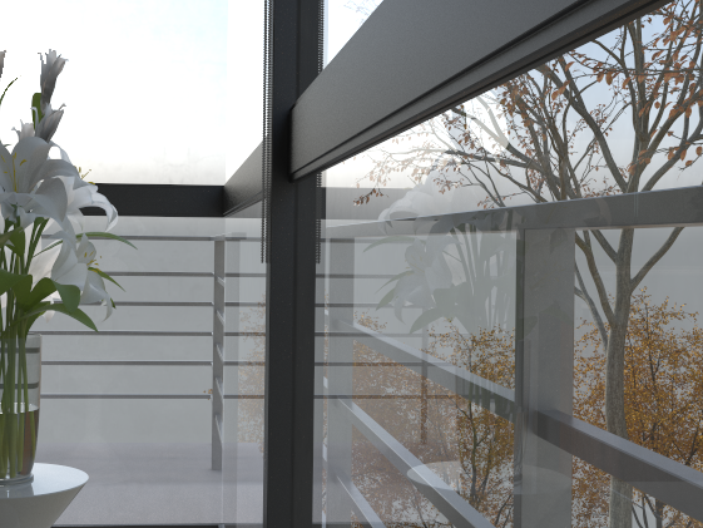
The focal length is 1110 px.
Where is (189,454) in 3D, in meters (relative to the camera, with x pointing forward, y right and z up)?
(8.80, -1.29, -1.51)

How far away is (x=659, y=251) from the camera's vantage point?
17.1 m

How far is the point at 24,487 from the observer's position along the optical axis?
1.93 m

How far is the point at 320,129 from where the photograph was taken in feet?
3.51

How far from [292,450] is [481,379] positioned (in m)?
0.55

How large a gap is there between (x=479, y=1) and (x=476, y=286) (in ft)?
3.58

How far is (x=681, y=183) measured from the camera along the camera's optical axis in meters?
1.68

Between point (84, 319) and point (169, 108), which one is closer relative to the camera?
point (84, 319)

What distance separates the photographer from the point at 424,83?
630 mm

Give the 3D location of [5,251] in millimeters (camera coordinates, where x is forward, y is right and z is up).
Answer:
(2165, -686, 25)

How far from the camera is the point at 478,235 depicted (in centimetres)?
161

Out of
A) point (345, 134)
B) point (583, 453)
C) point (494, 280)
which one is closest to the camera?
point (345, 134)

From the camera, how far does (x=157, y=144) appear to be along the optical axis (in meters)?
5.66

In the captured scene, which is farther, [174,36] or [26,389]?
[174,36]

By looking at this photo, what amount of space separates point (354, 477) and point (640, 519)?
4296cm

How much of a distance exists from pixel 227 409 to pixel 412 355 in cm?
185

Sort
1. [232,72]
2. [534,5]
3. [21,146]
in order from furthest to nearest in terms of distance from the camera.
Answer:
1. [232,72]
2. [21,146]
3. [534,5]

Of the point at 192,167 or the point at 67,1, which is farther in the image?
the point at 192,167

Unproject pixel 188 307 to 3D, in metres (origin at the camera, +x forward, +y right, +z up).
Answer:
(5.54, -0.82, -0.22)

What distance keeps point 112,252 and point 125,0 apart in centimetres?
129

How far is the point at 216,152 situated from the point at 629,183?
11.8 meters

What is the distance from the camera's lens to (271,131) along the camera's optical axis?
1383 millimetres

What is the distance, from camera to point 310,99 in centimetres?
115
